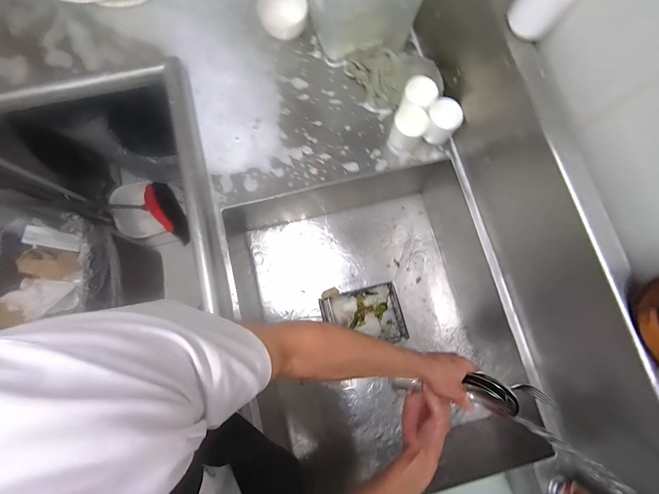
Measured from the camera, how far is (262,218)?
31.15 inches

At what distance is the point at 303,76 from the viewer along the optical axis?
0.684 meters

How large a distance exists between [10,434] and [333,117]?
66.7 cm

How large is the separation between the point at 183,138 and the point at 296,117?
239 mm

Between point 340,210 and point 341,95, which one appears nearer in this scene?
point 341,95

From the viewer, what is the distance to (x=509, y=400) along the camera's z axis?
1.493 feet

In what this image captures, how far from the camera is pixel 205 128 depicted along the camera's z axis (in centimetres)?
63.6

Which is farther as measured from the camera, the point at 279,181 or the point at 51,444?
the point at 279,181

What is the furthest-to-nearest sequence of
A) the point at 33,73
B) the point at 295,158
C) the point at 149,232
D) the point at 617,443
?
1. the point at 149,232
2. the point at 33,73
3. the point at 295,158
4. the point at 617,443

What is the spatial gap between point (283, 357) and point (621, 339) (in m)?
0.465

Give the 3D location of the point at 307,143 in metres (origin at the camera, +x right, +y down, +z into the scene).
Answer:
(-0.049, -0.227, 0.640)

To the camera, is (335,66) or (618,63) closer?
(618,63)

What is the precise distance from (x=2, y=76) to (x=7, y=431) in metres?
1.001

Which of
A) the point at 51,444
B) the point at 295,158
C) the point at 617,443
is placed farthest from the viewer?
the point at 295,158

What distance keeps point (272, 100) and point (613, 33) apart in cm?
56.8

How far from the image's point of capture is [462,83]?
582mm

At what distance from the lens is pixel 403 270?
79.8 centimetres

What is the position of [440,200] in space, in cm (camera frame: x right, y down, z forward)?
(29.8, -12.4, 78.7)

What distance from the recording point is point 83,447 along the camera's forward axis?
130 mm

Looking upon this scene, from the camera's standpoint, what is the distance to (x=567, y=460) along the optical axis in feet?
1.700

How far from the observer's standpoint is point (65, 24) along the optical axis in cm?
69.6

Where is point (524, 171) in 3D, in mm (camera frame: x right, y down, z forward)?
(342, -132, 514)

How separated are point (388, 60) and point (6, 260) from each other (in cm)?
125.7
